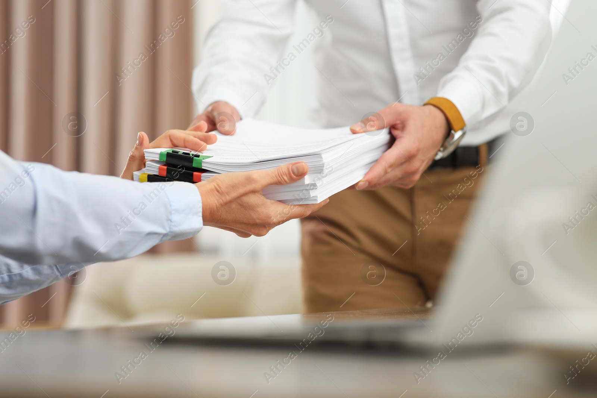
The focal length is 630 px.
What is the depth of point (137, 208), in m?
0.70
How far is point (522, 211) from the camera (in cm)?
141.3
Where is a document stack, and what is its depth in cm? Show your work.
Location: (273, 153)
Edge pixels: (135, 174), (387, 147)
Span in the image = sqrt((387 - 135)**2 + (174 - 147)**2) = 253 px
Actual span ~ 34.4 cm
Distance from the camera = focal length * actual span / span in the image = 630 * 34.4 / 253 = 85.7 cm
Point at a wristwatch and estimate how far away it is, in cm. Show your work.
Location: (453, 125)
Edge pixels: (446, 98), (452, 152)
Span in the image = sqrt((452 - 446)**2 + (152 - 98)**2) = 54 px
Actual span ~ 9.0 cm
Distance from the camera = focal length * actual span / span in the image = 630 * 9.0 / 54 = 105.0 cm
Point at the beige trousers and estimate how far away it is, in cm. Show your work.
Location: (385, 243)
Edge pixels: (305, 289), (486, 173)
Span in the image = sqrt((486 - 305)**2 + (289 - 173)**2) = 215 px
Actual span ~ 41.1 cm
Distance from the camera = focal length * actual span / span in the image = 630 * 41.1 / 215 = 120.4 cm
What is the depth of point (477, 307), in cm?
153.5
